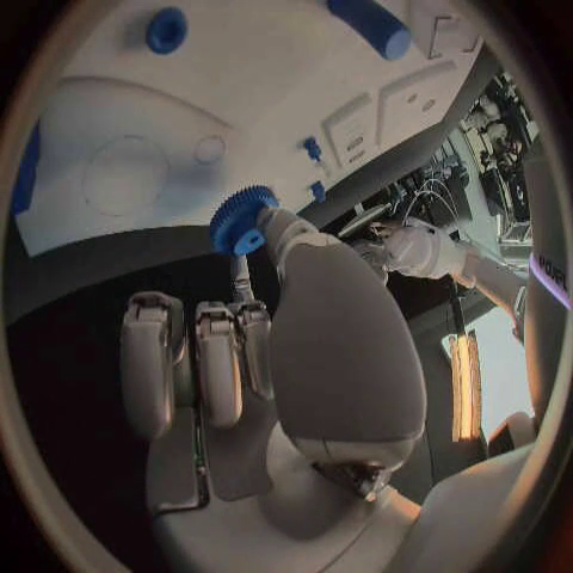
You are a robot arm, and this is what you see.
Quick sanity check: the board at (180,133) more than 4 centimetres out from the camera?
yes
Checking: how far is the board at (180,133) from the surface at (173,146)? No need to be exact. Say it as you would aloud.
one centimetre
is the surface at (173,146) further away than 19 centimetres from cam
no
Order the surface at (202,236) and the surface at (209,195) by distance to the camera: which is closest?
the surface at (209,195)
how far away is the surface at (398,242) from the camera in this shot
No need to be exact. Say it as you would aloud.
twenty-six centimetres
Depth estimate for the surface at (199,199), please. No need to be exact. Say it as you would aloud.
fourteen centimetres
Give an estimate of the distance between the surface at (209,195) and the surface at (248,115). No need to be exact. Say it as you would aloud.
seven centimetres
